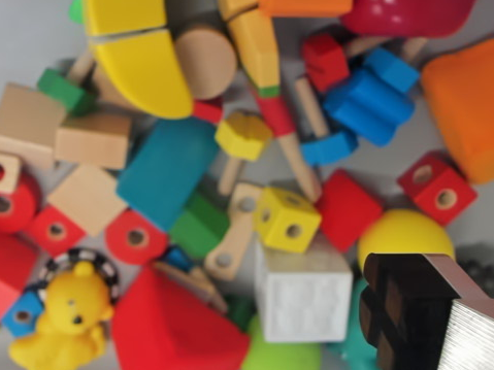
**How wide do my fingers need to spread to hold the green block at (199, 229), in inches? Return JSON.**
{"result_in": 1.3}

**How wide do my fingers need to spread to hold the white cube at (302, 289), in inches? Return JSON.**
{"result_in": 2.6}

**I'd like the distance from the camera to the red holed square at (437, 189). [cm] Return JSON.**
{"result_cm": 35.2}

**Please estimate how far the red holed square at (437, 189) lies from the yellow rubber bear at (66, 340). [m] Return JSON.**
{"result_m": 0.285}

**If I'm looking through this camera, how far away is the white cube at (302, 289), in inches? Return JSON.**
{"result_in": 13.9}

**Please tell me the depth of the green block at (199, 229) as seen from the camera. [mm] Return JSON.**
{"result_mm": 355}

